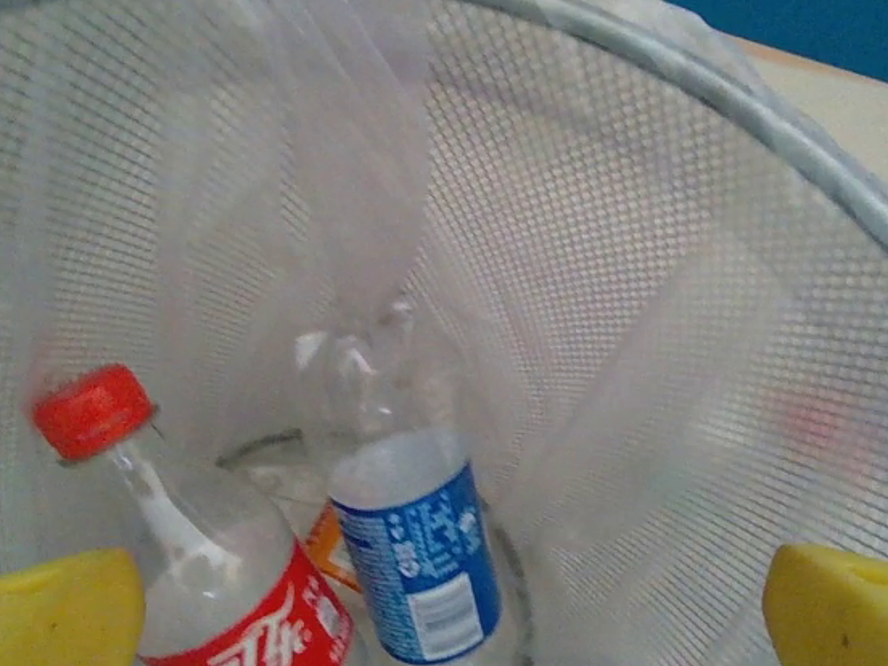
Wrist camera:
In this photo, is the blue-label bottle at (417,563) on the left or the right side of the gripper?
Left

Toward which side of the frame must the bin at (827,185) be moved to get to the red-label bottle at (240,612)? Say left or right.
Left

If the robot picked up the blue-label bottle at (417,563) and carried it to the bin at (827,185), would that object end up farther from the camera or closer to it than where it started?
Closer

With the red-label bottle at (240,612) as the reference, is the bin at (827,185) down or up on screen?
Up

